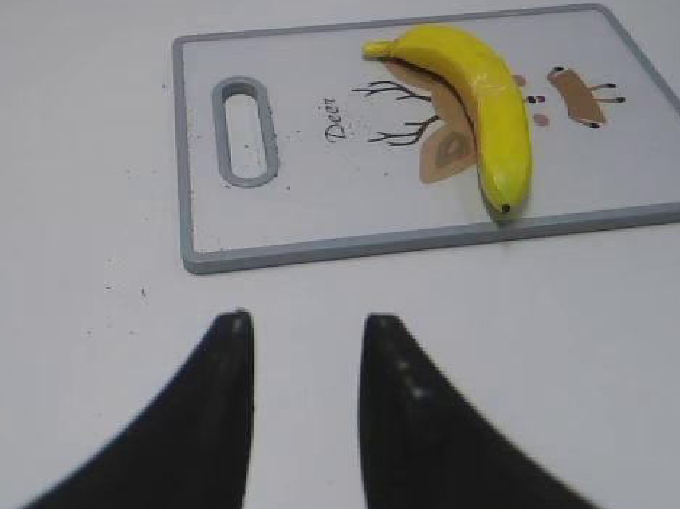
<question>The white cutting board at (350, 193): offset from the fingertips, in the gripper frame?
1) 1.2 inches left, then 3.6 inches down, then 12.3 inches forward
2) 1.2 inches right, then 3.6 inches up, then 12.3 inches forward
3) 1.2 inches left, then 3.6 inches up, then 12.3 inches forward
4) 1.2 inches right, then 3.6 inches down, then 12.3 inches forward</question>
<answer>4) 1.2 inches right, then 3.6 inches down, then 12.3 inches forward</answer>
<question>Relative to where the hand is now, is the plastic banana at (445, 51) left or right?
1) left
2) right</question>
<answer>2) right</answer>
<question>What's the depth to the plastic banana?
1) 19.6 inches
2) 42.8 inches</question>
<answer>1) 19.6 inches</answer>
